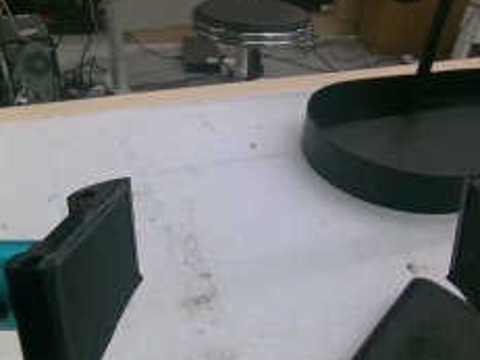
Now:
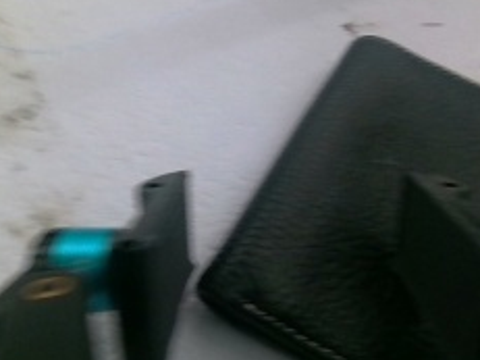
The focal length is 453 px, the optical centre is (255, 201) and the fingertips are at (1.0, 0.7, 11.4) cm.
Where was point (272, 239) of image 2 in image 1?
out of view
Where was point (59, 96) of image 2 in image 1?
[225, 291]
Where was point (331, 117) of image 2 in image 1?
[394, 329]
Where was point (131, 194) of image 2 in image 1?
[265, 359]
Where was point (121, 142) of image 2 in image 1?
[261, 325]
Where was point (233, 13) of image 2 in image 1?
[334, 249]
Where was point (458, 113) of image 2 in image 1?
out of view
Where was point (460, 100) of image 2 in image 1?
out of view
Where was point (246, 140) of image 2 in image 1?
[337, 335]
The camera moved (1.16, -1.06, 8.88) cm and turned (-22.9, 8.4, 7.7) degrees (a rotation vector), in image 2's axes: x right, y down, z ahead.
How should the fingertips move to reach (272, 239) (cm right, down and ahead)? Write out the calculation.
Same point in image 1: out of view, so can't triangulate
Depth by eye ≈ 11.8 cm
Right of the camera = (x − centre x) × depth / focal length = (272 − 255) × 11.8 / 453 = 0.4 cm
Down from the camera = (y − centre y) × depth / focal length = (239 − 201) × 11.8 / 453 = 1.0 cm
Offset = (right, down, depth) − fingertips = (0.4, 1.0, 11.8) − (1.0, 0.7, 11.4) = (-0.6, 0.3, 0.4) cm
Is that point where the fingertips would close? yes
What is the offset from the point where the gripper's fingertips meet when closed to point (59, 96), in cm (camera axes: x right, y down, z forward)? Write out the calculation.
Same point in image 1: (225, 291)
Lens distortion: small
Corrected for the turn = (225, 291) rotated by (22.9, -8.4, -7.7) degrees = (157, 116)
Shift in x = 157 − 59 = 98 px
Pixels from centre = 157 − 255 = -98 px
Depth = (focal length × move right − pixels from centre × move ahead) / shift = (453 × 1.16 − (-98) × 8.88) / 98 = (525.48 − (-870.24)) / 98 = 1395.72 / 98 = 14.2 cm
Right of the camera = (x − centre x) × depth / focal length = (59 − 255) × 14.2 / 453 = -6.1 cm
Down from the camera = (y − centre y) × depth / focal length = (96 − 201) × 14.2 / 453 = -3.3 cm
Offset = (right, down, depth) − fingertips = (-6.1, -3.3, 14.2) − (1.0, 0.7, 11.4) = (-7.1, -4.0, 2.8) cm
Is that point where the fingertips would close? no
